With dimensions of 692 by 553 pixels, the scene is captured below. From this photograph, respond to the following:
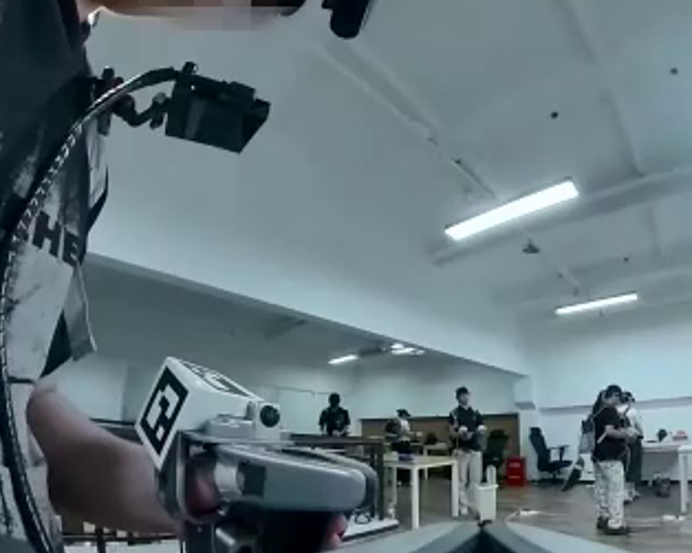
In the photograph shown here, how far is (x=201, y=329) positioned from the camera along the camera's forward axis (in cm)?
610.5

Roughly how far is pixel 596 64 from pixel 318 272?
3059mm

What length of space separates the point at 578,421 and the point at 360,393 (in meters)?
4.511

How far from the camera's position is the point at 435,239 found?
172.21 inches

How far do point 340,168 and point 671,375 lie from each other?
5.427 meters

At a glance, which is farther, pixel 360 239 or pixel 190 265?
pixel 360 239

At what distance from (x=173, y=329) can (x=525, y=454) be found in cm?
658.1

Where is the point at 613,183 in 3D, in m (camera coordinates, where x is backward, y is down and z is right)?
(-2.748, -1.136, 2.584)

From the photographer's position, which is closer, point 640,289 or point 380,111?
point 380,111

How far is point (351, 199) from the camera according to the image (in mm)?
4037

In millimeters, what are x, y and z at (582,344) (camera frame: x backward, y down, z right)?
(-4672, 1033, 3987)

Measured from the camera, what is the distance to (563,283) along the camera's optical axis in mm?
4418

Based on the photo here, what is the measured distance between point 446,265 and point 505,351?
1887 millimetres

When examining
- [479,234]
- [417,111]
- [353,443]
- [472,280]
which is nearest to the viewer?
[417,111]

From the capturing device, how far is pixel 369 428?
20.975 feet

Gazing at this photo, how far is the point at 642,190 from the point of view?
248.1 cm

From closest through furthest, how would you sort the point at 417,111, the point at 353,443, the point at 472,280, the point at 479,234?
the point at 417,111
the point at 353,443
the point at 479,234
the point at 472,280

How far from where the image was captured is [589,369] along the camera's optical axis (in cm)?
443.1

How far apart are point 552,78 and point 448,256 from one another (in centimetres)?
254.5

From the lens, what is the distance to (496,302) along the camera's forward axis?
5.145 meters

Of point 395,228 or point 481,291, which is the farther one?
point 481,291

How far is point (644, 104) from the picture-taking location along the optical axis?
198.7 cm

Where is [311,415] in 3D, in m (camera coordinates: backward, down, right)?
(-6.402, 2.620, -0.778)
